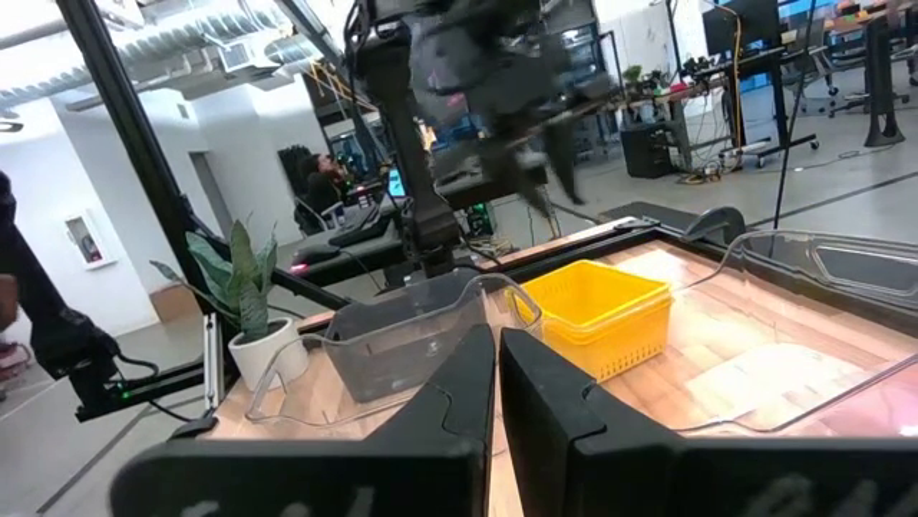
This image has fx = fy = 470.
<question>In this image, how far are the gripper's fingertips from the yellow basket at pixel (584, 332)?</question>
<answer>33.9 centimetres</answer>
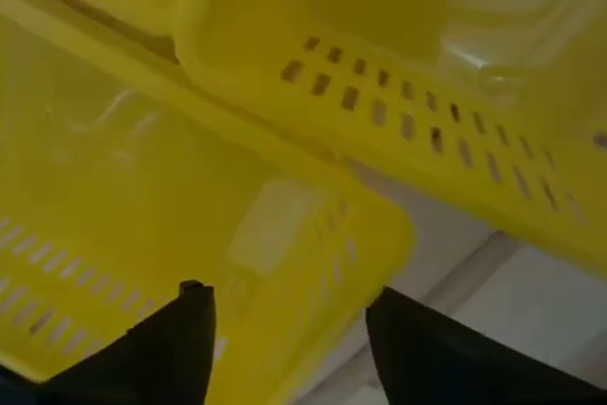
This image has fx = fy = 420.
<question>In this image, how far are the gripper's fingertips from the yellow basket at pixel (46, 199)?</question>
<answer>11.8 centimetres</answer>
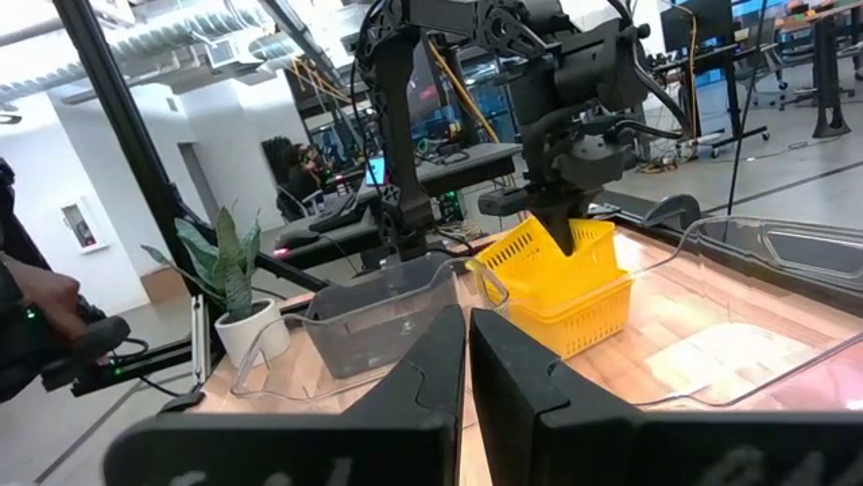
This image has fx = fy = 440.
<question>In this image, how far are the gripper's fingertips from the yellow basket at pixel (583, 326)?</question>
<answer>36.3 centimetres</answer>
